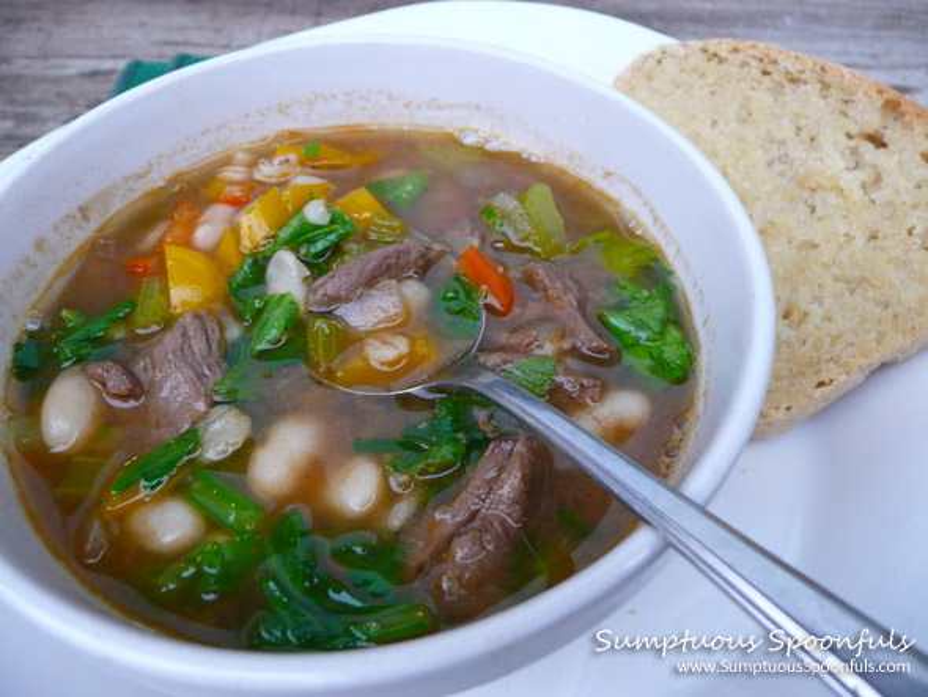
Can you tell me whether the green cloth napkin or the white bean near (71,413) is closer to the camera?
The white bean.
Can you tell me whether the celery piece near (545,219) or the beef chunk near (478,531) is closer to the camera?
The beef chunk.
What is the maximum extent of the beef chunk near (478,531)?
3.4 centimetres.
How wide does the beef chunk near (478,531) measure?
1.6 centimetres.
